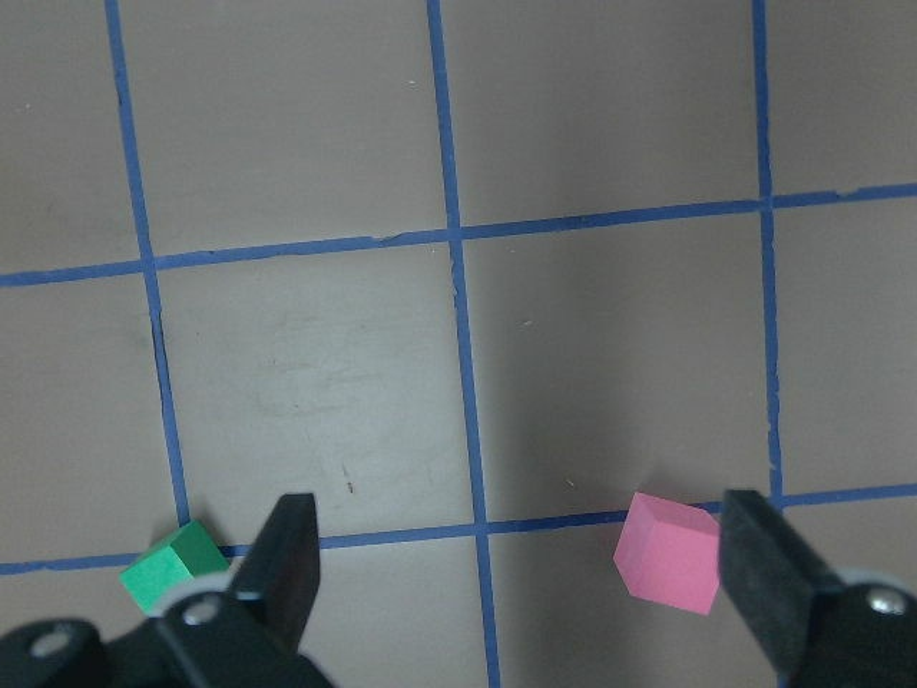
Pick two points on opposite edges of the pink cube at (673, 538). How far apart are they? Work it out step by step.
Physical size ≈ 7.5 cm
Edges: (657, 601), (683, 504)
Apparent size = √((683 − 657)² + (601 − 504)²) = 100 px
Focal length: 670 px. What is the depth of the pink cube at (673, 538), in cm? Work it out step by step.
Distance = focal length × physical size / apparent size = 670 × 7.5 / 100 = 50.2 cm
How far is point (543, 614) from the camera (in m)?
0.55
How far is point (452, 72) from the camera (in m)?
0.50
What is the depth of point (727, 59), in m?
0.50
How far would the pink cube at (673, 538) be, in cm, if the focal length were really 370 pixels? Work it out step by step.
Distance = focal length × physical size / apparent size = 370 × 7.5 / 100 = 27.8 cm
